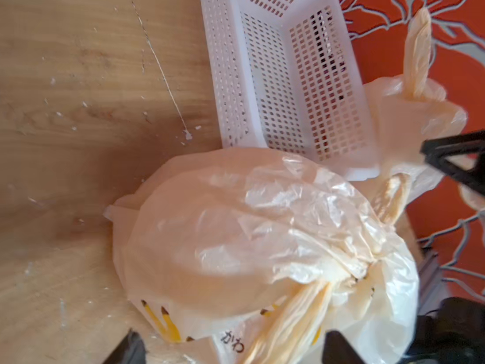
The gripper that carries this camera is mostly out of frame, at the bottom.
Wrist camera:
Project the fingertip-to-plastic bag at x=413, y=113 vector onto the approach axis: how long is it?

approximately 36.2 centimeters

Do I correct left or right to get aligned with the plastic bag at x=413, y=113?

right

